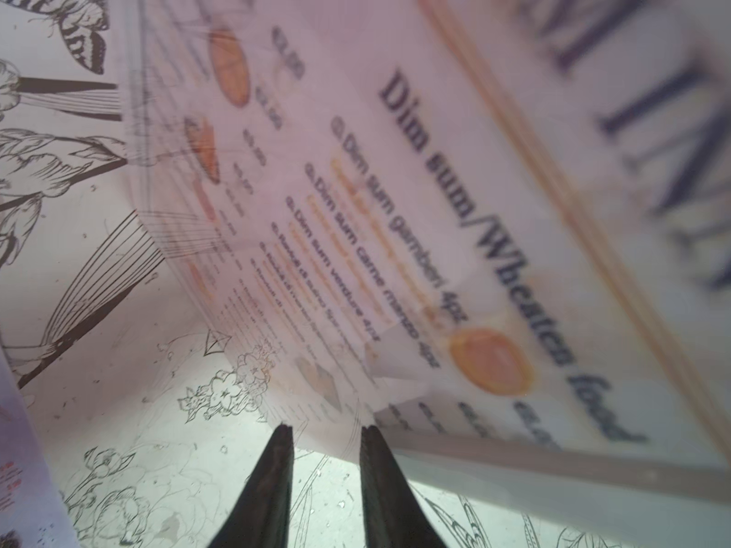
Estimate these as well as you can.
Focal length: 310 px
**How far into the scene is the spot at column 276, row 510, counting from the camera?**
~2.7 inches

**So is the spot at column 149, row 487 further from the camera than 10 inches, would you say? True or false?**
False

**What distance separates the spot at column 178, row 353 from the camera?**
~7.1 inches

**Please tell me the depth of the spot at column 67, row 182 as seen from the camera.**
~6.9 inches

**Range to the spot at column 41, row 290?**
~6.4 inches

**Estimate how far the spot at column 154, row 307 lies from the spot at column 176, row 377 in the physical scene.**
~1.7 inches

